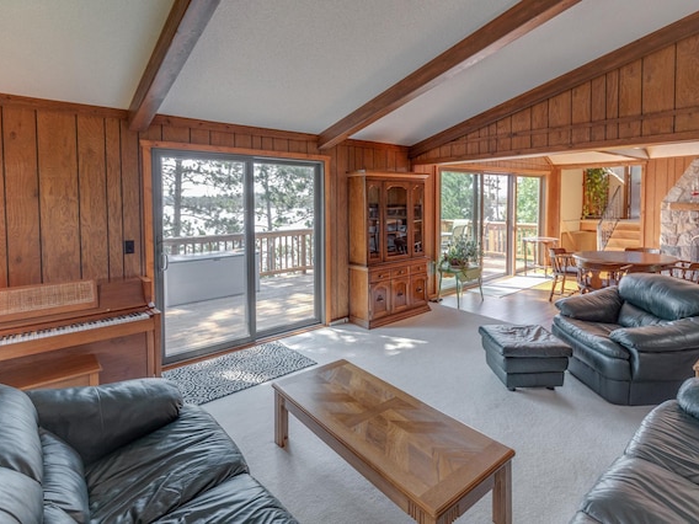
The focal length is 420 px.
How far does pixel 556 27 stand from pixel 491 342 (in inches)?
102

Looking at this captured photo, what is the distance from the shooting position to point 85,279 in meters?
3.39

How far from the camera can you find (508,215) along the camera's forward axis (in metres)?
8.16

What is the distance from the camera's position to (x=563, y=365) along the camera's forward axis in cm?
325

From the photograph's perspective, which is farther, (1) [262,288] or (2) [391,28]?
(1) [262,288]

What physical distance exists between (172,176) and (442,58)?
8.42 ft

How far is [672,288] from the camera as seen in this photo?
3383mm

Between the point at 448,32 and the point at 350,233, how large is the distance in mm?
2647

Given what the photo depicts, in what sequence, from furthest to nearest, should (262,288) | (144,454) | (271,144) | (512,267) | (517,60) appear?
(512,267) → (262,288) → (271,144) → (517,60) → (144,454)

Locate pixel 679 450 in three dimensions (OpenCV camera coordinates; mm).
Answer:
(1448, 827, 1805)

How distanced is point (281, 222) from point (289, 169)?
603 millimetres

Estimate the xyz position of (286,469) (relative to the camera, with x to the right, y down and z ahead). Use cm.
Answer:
(-36, 118, 244)

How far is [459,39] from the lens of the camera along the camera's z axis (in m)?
3.19

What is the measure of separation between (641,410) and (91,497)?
3385mm

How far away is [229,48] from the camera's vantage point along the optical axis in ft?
9.73

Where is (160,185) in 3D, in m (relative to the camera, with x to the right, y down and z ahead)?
(-1.68, -0.69, 3.86)

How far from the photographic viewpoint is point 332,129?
4.57m

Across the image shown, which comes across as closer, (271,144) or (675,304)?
(675,304)

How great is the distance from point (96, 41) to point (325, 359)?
9.86ft

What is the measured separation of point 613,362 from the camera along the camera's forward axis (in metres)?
3.06

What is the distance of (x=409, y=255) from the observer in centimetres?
552

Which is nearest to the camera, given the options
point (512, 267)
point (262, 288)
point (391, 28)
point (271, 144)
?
point (391, 28)
